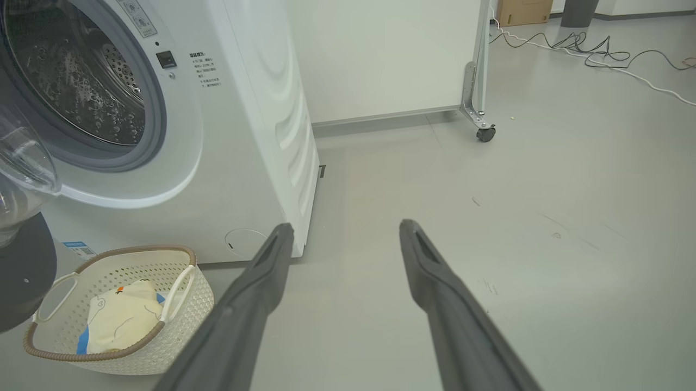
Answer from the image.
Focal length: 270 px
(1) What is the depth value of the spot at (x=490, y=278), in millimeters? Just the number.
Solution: 551
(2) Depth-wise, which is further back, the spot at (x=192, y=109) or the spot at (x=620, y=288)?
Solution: spot at (x=620, y=288)
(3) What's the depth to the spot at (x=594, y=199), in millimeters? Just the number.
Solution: 672
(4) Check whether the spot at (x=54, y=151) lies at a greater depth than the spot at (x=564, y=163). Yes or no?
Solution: No
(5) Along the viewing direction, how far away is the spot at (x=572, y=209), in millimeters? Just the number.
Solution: 658
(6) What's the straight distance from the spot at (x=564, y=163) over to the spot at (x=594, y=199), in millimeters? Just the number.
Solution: 165
